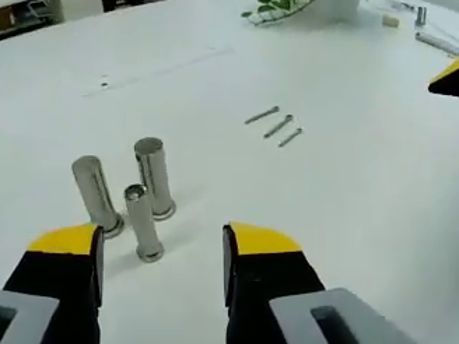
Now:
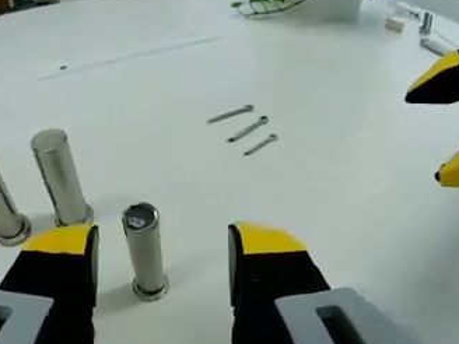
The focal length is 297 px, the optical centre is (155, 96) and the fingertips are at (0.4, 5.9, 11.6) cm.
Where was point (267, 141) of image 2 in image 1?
[295, 134]
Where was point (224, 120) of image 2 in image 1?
[258, 121]
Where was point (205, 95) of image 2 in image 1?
[235, 101]
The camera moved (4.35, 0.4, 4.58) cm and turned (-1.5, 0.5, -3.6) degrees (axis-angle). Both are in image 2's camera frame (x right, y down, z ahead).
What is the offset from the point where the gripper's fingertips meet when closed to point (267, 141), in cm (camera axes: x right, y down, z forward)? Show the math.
In image 1: (295, 134)
Lens distortion: too large to triangulate
Depth ≈ 23.8 cm
Right of the camera ≈ 9.5 cm
Down from the camera ≈ 3.8 cm
From the fingertips = (right, down, depth) − fingertips = (9.5, 3.8, 23.8) − (0.4, 5.9, 11.6) = (9.1, -2.1, 12.2) cm
Would closing now pinch that exact spot? no
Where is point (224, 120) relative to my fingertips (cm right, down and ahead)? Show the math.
In image 1: (258, 121)
Lens distortion: too large to triangulate
Depth ≈ 27.0 cm
Right of the camera ≈ 6.4 cm
Down from the camera ≈ 2.3 cm
From the fingertips = (right, down, depth) − fingertips = (6.4, 2.3, 27.0) − (0.4, 5.9, 11.6) = (6.0, -3.6, 15.4) cm
Would closing now pinch that exact spot? no
